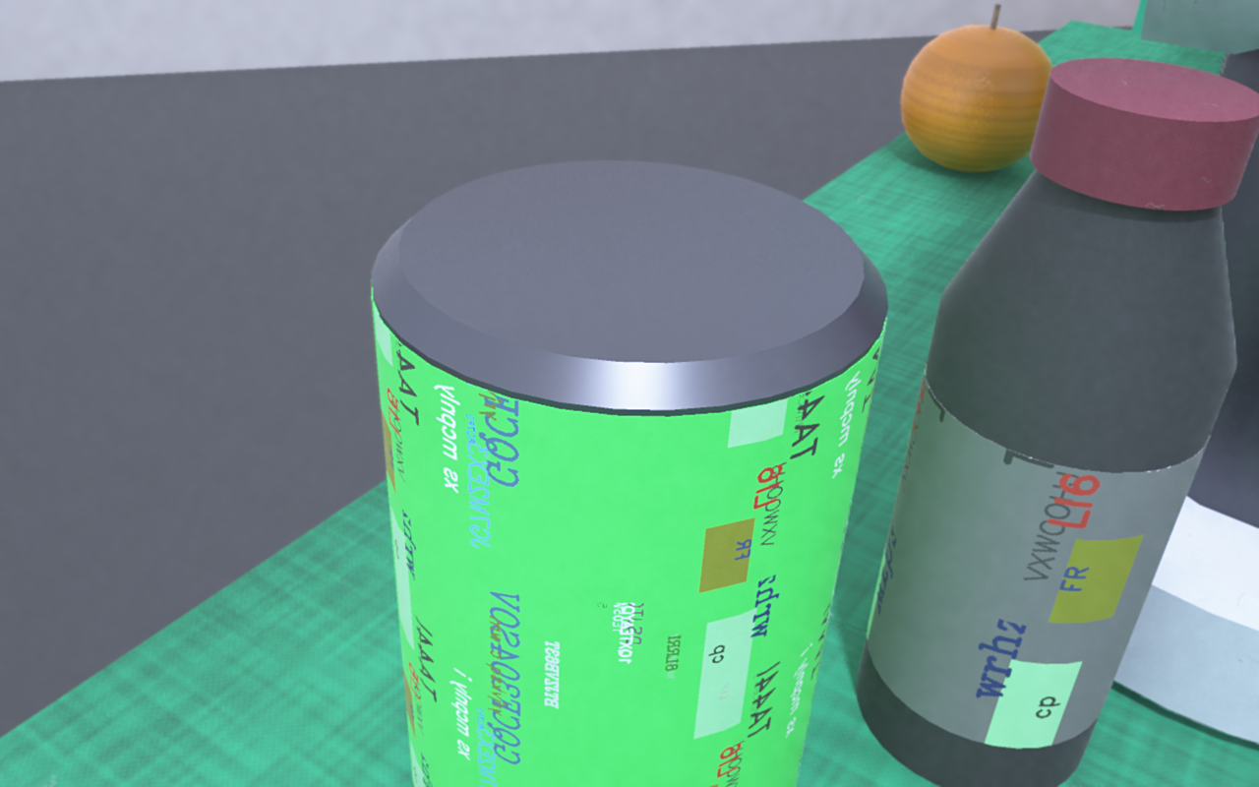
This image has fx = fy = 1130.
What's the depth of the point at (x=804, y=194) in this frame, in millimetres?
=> 2619 millimeters
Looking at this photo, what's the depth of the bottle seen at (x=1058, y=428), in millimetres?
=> 173 millimeters
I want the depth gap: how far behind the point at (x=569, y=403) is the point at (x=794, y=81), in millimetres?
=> 3227 millimeters
